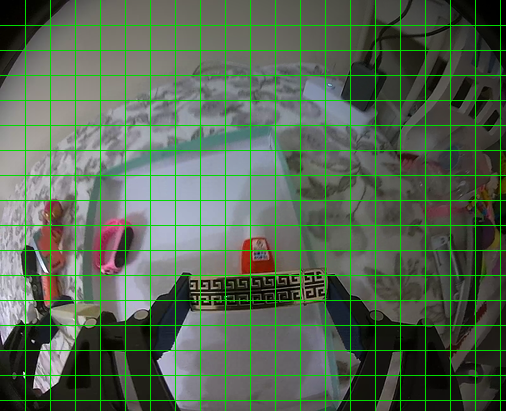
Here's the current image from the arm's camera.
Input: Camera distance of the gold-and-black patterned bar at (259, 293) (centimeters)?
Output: roughly 10.1 cm
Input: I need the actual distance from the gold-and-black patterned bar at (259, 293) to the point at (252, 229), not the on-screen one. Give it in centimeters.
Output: roughly 8.3 cm
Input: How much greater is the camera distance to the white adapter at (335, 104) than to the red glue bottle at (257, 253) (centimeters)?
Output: roughly 7.4 cm
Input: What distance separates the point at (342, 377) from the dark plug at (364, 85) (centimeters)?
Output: roughly 33.1 cm
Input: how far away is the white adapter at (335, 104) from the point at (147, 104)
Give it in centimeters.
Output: roughly 32.8 cm
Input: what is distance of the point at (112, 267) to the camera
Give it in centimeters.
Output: roughly 15.6 cm
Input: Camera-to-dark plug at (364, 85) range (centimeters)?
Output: roughly 17.4 cm
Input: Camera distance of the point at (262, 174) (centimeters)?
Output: roughly 20.4 cm
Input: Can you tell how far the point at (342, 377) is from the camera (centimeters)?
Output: roughly 13.0 cm
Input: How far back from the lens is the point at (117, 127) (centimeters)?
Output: roughly 25.8 cm
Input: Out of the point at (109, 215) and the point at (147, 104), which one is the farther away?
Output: the point at (147, 104)
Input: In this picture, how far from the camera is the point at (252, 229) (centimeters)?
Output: roughly 17.7 cm
